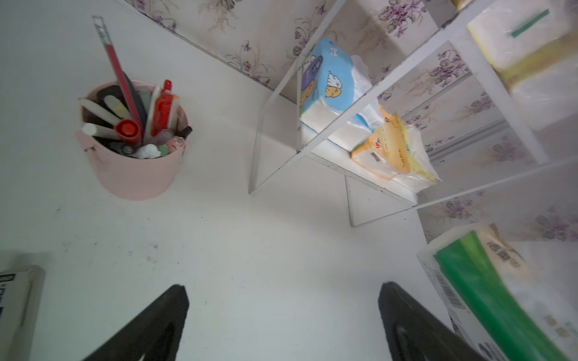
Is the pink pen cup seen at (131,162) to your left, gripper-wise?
Yes.

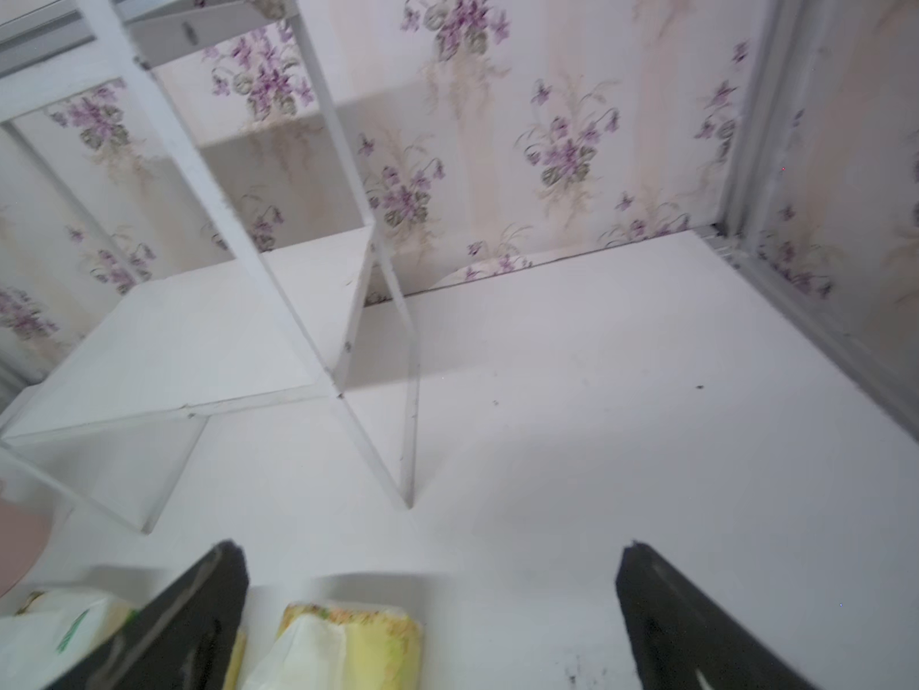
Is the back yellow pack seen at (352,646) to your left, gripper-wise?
Yes.

